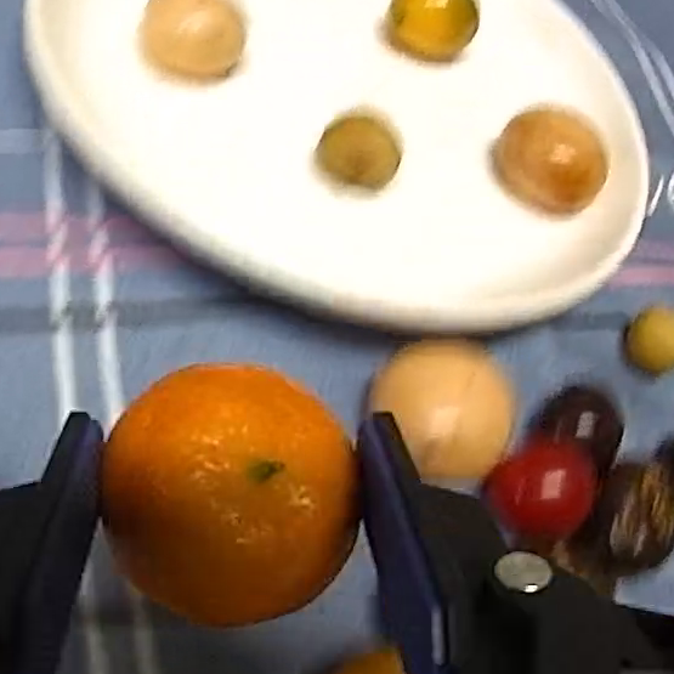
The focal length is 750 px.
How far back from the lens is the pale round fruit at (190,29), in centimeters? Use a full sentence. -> The depth of the pale round fruit at (190,29) is 26.4 centimeters.
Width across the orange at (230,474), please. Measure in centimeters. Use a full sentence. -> The span of the orange at (230,474) from edge to edge is 4.0 centimeters.
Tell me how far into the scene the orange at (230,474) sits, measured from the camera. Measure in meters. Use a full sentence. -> The estimated depth of the orange at (230,474) from the camera is 0.105 meters.
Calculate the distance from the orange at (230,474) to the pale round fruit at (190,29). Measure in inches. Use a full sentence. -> As the crow flies, the orange at (230,474) to the pale round fruit at (190,29) is 7.6 inches.
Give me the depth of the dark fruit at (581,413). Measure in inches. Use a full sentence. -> The estimated depth of the dark fruit at (581,413) from the camera is 8.4 inches.
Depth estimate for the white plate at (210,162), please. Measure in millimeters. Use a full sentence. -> The white plate at (210,162) is at a depth of 260 millimeters.
